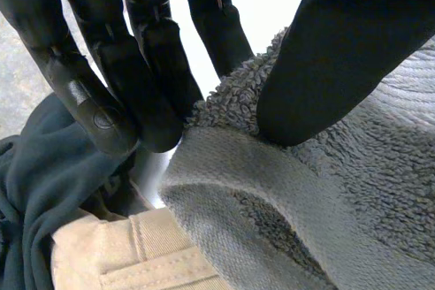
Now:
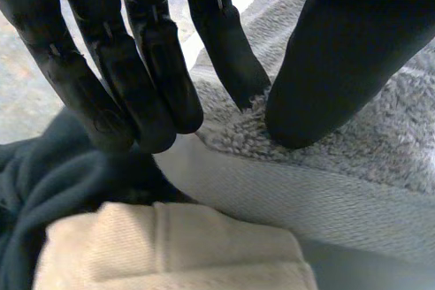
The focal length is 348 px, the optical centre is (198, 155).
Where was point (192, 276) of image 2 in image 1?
[160, 260]
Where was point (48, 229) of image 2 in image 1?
[53, 236]
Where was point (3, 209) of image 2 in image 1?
[7, 222]
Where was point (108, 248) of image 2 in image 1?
[105, 252]
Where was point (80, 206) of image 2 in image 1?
[72, 216]
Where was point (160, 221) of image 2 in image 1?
[134, 230]
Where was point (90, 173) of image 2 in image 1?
[74, 188]
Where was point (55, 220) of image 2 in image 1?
[57, 228]
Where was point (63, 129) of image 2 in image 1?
[40, 149]
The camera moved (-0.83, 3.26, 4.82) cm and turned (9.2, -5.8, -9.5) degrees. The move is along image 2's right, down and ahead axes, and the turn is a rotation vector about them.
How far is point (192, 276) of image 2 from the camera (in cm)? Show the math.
Match in image 1: (160, 260)
Lens distortion: small
With the camera's turn undone = (160, 260) rotated by (-9.2, 5.8, 9.5) degrees = (172, 318)
Shift in y = 318 − 276 = 42 px
Pixels from centre = 318 − 155 = 163 px
Depth = (focal length × move down − pixels from centre × move ahead) ÷ shift = (348 × 3.26 − 163 × 4.82) ÷ 42 = (1134.48 − 785.66) ÷ 42 = 348.82 ÷ 42 = 8.3 cm
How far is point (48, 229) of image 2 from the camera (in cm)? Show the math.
Match in image 1: (53, 236)
Lens distortion: small
With the camera's turn undone = (53, 236) rotated by (-9.2, 5.8, 9.5) degrees = (71, 270)
Shift in y = 270 − 229 = 41 px
Pixels from centre = 270 − 155 = 115 px
Depth = (focal length × move down − pixels from centre × move ahead) ÷ shift = (348 × 3.26 − 115 × 4.82) ÷ 41 = (1134.48 − 554.3) ÷ 41 = 580.18 ÷ 41 = 14.2 cm
